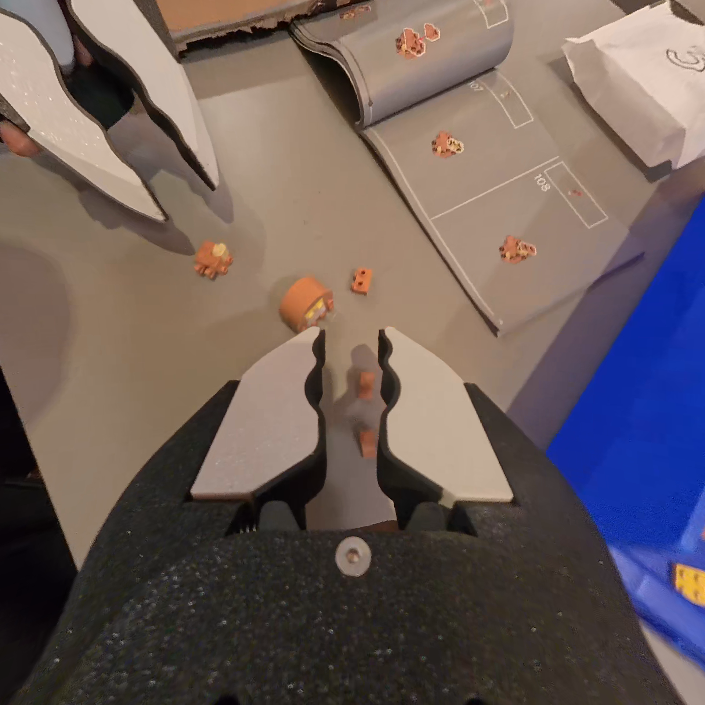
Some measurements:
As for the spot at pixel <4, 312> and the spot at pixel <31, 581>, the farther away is the spot at pixel <4, 312>.
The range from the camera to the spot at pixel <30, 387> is 19.4 cm.
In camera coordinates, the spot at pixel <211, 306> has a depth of 20.5 cm.
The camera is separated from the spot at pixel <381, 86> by 20.6 cm.
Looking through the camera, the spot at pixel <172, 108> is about 15.3 cm away.
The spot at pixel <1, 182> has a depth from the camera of 22.7 cm.
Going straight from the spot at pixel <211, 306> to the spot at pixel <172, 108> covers 10.8 cm.
